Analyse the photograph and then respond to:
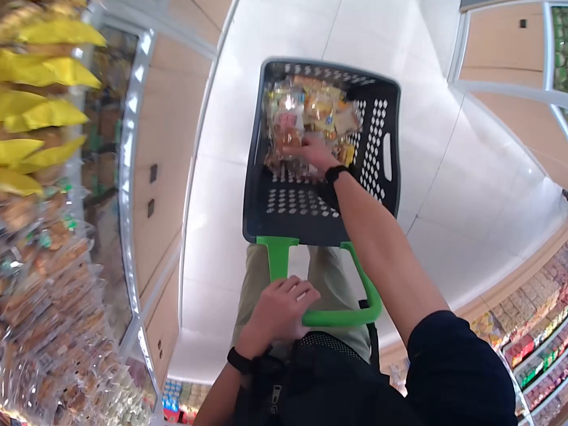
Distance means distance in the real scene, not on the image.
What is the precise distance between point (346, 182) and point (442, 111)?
1031 millimetres

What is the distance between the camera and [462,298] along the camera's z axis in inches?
62.07

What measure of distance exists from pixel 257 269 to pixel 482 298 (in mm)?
1905

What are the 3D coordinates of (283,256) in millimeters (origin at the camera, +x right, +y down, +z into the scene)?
(0, 98, 546)

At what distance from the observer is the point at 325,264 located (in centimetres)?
69.6

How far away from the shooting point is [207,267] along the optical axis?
56.44 inches

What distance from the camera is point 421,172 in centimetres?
114.7

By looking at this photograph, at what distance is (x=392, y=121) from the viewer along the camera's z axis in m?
0.592

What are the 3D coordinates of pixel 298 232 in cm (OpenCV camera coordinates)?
(4.4, 5.8, 75.2)

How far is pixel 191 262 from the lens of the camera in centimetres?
138.1

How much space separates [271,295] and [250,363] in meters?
0.131

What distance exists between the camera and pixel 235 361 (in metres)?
0.372

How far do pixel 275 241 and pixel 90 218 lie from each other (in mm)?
418

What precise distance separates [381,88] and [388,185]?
30.2 cm

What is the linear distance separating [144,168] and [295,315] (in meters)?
0.501

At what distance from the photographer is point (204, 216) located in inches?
49.68

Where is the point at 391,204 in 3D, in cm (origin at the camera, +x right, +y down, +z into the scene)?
(28.2, -2.3, 60.4)

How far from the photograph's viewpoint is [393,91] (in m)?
0.565
